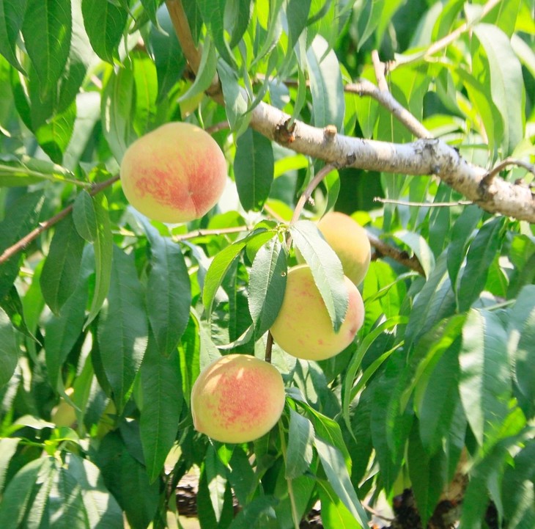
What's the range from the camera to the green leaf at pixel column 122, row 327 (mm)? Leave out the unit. 842
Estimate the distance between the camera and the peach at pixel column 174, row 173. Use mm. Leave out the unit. 742
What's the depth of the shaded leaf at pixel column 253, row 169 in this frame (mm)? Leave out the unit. 890
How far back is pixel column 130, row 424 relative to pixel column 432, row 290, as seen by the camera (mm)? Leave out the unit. 135
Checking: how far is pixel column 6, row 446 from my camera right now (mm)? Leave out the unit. 896
